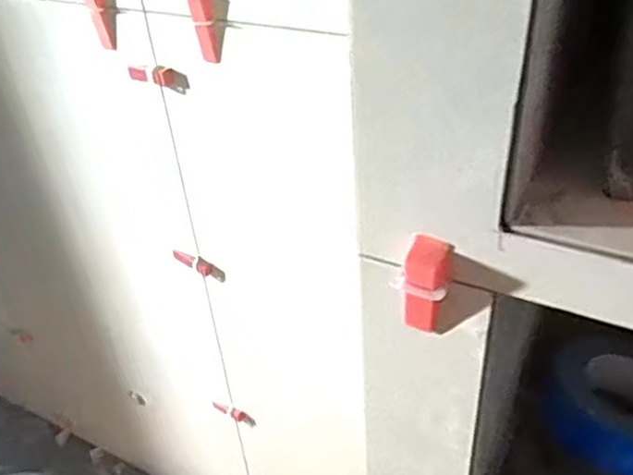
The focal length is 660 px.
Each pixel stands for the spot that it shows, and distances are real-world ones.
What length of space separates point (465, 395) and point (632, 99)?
0.204 metres

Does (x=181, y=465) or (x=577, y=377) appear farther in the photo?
(x=181, y=465)

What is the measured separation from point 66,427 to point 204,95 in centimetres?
126.9

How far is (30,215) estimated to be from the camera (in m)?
1.275

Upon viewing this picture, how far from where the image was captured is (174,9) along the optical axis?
2.425ft

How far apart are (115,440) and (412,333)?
148.6cm

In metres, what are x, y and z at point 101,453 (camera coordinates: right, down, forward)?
(-0.568, 0.569, 1.714)

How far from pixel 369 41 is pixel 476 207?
0.322ft

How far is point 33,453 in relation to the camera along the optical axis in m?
1.743

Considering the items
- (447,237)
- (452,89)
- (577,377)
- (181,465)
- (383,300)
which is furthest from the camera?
(181,465)

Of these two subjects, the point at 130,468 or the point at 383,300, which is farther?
the point at 130,468

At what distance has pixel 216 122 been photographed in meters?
0.834

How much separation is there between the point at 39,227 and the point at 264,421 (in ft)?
1.902

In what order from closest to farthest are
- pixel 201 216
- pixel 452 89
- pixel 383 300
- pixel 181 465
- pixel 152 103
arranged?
pixel 452 89
pixel 383 300
pixel 152 103
pixel 201 216
pixel 181 465

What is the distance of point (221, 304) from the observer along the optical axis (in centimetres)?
106.2

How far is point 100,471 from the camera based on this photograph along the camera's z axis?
66.94 inches

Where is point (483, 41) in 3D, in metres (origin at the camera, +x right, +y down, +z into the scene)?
(0.071, -0.084, 0.284)

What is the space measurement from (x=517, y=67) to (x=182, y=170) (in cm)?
68.2

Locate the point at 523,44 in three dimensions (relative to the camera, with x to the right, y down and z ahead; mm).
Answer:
(86, -80, 276)

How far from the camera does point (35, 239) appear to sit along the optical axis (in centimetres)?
133.1

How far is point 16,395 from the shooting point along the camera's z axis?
1765 mm

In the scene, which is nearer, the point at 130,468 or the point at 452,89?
the point at 452,89

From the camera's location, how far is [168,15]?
75.1 centimetres
